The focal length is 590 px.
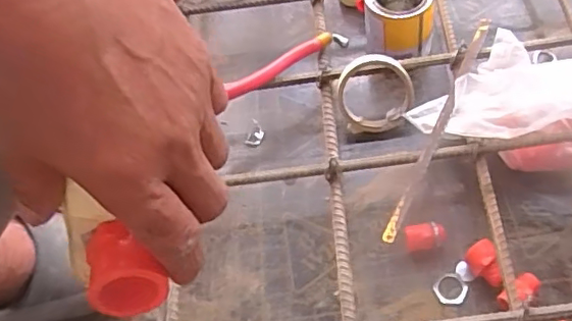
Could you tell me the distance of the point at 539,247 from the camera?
0.595 m

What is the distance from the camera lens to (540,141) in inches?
23.17

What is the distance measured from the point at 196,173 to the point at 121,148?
4.2 cm

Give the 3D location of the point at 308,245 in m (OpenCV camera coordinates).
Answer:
(0.026, 0.092, 0.643)

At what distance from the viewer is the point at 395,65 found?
0.657 meters

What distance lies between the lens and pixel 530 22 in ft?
2.493

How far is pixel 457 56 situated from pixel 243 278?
0.349 meters

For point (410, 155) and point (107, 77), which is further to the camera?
point (410, 155)

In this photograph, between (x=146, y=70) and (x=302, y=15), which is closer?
(x=146, y=70)

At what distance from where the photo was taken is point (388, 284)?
0.607 meters

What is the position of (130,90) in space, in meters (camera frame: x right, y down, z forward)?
(-0.057, -0.027, 0.225)

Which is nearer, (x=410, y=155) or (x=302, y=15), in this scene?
(x=410, y=155)

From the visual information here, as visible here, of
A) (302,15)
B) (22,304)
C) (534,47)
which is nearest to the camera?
(22,304)

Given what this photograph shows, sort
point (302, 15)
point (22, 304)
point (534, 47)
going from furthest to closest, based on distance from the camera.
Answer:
point (302, 15) → point (534, 47) → point (22, 304)

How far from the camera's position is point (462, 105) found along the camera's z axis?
611 millimetres

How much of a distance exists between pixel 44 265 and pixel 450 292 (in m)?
0.392

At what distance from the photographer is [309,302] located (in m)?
0.610

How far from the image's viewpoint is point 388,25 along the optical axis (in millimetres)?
690

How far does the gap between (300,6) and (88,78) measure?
2.105 feet

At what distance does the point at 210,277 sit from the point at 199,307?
0.032m

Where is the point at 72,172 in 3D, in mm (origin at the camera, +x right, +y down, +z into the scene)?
(-79, 4, 231)

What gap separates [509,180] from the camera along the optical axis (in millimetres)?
627
